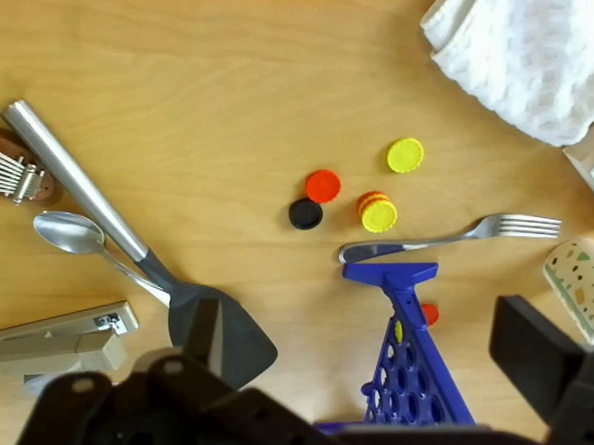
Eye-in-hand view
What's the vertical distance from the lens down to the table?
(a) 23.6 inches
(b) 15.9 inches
b
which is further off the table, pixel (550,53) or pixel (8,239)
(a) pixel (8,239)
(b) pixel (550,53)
b
